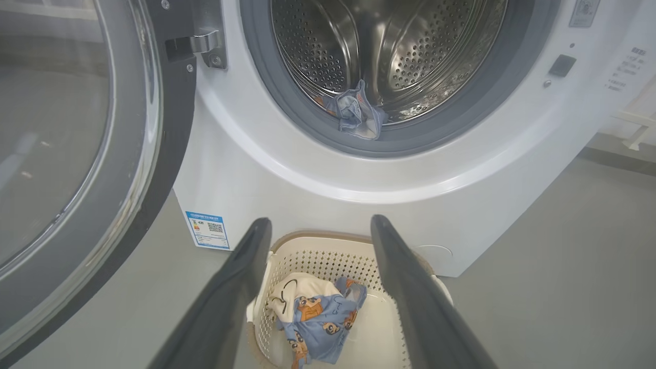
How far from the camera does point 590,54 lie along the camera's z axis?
10.11 inches

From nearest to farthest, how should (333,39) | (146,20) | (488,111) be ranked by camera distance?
(146,20), (488,111), (333,39)

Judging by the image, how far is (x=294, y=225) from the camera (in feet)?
1.49

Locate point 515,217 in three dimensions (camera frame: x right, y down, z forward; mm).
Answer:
(316, 65, 415)

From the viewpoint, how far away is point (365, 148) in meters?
0.36

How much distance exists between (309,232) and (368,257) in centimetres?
12.4

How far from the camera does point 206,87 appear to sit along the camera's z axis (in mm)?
300

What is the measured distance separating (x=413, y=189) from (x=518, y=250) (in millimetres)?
475

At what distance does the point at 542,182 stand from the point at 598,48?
185 mm

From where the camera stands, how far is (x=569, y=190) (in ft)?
2.92

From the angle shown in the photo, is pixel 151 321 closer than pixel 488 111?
No

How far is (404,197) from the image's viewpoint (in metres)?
0.40

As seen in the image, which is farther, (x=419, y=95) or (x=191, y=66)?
(x=419, y=95)

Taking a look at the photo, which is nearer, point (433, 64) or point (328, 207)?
point (328, 207)

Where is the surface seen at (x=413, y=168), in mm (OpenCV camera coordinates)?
(130, -14, 379)

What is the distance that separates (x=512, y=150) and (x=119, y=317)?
669mm

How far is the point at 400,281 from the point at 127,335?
0.53 m

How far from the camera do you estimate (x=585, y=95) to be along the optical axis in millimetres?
276

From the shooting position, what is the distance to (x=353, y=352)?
17.17 inches

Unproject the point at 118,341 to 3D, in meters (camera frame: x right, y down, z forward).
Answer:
(-0.335, 0.264, 0.394)

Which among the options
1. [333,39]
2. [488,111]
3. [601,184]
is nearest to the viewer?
[488,111]

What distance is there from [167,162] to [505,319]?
0.66 meters

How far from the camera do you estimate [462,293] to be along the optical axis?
540 millimetres
